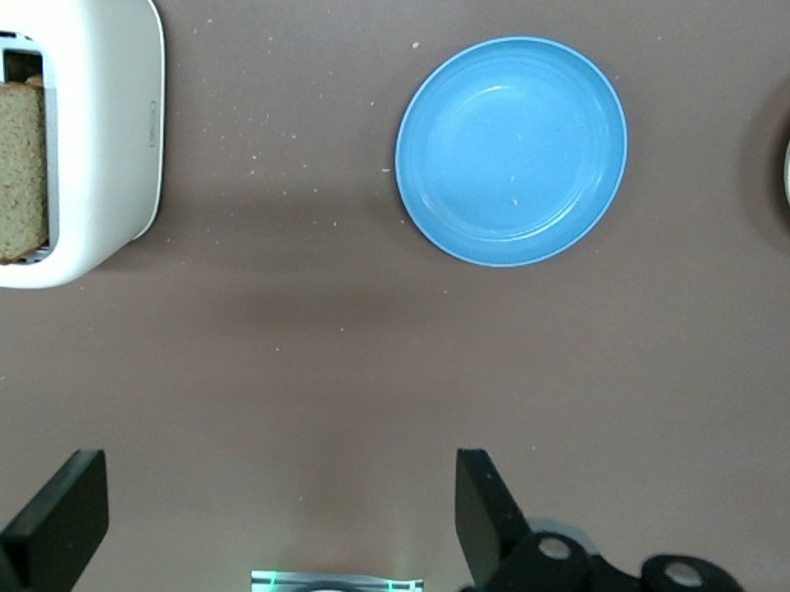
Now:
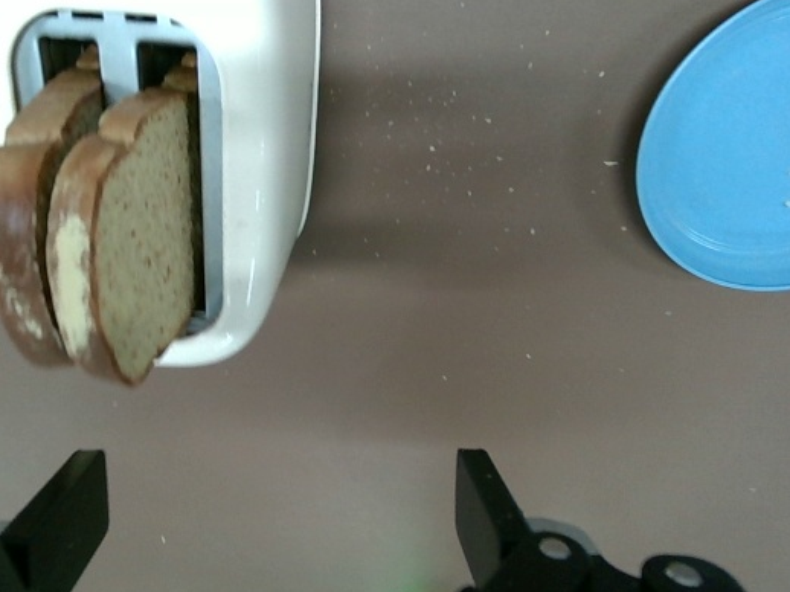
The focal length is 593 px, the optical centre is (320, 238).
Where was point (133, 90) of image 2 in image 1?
[0, 81]
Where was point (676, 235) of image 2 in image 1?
[437, 225]
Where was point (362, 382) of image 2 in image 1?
[211, 354]
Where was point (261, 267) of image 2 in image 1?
[91, 213]
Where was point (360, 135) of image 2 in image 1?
[200, 146]
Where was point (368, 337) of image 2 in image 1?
[214, 314]
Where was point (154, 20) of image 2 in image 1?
[15, 36]
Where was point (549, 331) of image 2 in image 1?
[357, 308]
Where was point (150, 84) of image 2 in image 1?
[14, 80]
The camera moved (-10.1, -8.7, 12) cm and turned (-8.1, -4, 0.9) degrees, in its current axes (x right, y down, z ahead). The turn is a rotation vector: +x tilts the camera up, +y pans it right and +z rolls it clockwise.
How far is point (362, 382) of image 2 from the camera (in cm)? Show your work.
In image 1: (211, 354)
Lens distortion: small
Without the rotation = (211, 354) rotated by (8.1, 4, -0.9) degrees = (256, 269)
Disparity in y = 269 − 382 = -113 px
Pixels from centre = 269 − 238 = 31 px
Depth = (focal length × move down − pixels from centre × move ahead) / disparity = (593 × (-8.7) − 31 × 12) / (-113) = (-5159.1 − 372) / (-113) = -5531.1 / (-113) = 48.9 cm
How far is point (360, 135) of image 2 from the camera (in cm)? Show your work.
In image 1: (200, 146)
Lens distortion: small
Without the rotation = (200, 146) rotated by (8.1, 4, -0.9) degrees = (237, 61)
Disparity in x = 237 − 360 = -123 px
Pixels from centre = 237 − 320 = -83 px
Depth = (focal length × move right − pixels from centre × move ahead) / disparity = (593 × (-10.1) − (-83) × 12) / (-123) = (-5989.3 − (-996)) / (-123) = -4993.3 / (-123) = 40.6 cm
